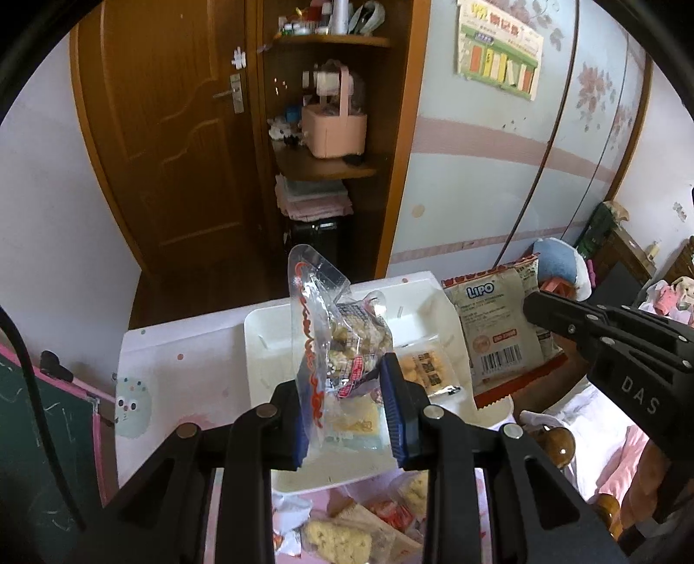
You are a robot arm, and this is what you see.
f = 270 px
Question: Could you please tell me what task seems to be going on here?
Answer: Picking up or placing a packaged item

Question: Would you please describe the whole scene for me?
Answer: A black gripper marked "DAS" is holding a clear plastic package above a white tray, with more packets in the tray and around it. Behind the table are a brown wooden door, corner shelves with a pink container, and pale cabinet doors with a floral pattern. Fabric and assorted household items can be seen on the right.

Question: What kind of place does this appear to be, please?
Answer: A room in a home

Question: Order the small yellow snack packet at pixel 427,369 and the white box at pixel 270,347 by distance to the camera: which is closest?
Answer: Pretty sure it's the small yellow snack packet.

